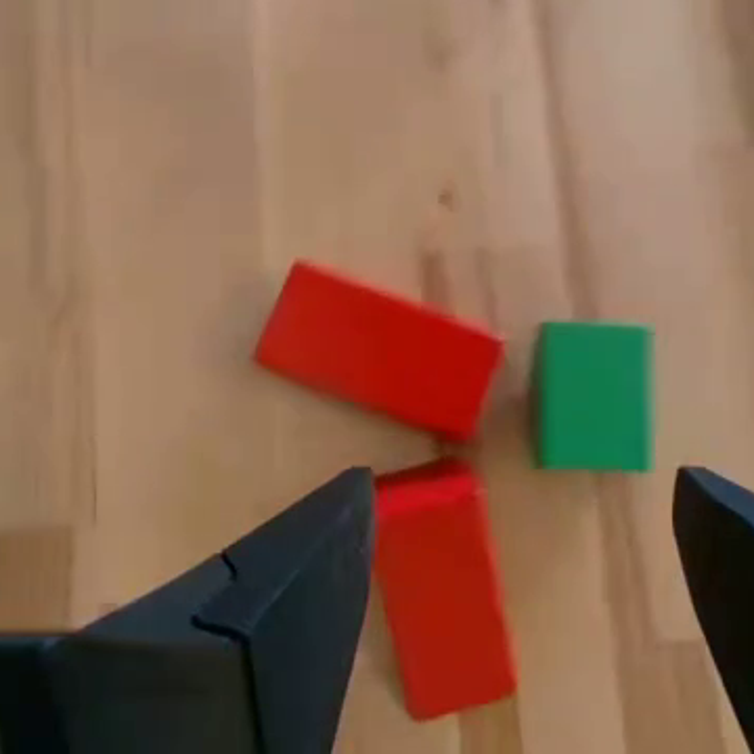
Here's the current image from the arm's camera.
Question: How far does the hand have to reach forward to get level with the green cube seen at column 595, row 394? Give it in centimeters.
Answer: Around 7 centimeters

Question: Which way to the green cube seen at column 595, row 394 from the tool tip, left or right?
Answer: Right

